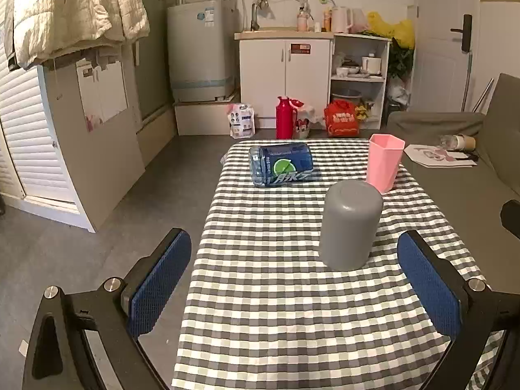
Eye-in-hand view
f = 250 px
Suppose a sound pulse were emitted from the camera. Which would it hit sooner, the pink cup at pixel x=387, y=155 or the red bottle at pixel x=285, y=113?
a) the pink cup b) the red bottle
a) the pink cup
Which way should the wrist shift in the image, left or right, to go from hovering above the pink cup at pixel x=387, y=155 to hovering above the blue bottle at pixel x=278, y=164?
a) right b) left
b) left
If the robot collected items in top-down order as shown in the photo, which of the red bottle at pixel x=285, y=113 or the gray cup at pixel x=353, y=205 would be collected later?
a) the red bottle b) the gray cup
b) the gray cup
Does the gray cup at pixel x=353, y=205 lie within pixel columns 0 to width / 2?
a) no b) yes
a) no
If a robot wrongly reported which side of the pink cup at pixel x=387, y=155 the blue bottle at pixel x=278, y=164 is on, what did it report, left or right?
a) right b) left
a) right
